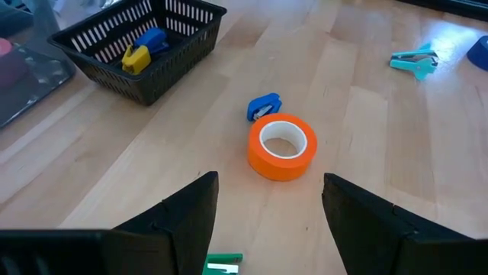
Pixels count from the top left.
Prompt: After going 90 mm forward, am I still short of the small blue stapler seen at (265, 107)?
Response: yes

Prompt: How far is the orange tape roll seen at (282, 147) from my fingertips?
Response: 140 mm

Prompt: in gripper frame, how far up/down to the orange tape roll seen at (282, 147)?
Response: 35 mm down

